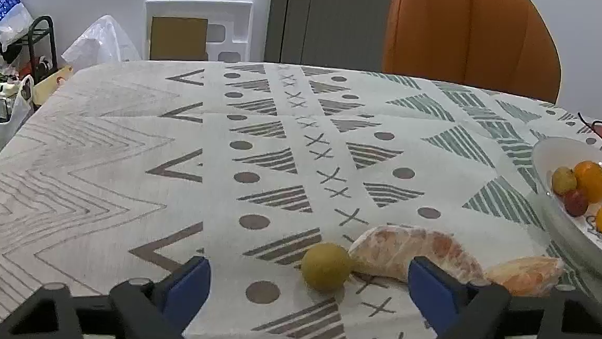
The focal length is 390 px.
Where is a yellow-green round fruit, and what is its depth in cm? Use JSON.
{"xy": [325, 266], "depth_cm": 20.3}
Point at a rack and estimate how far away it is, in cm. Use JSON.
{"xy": [38, 32], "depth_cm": 129.1}
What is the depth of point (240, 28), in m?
1.54
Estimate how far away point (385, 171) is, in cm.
30.6
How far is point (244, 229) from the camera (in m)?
0.23
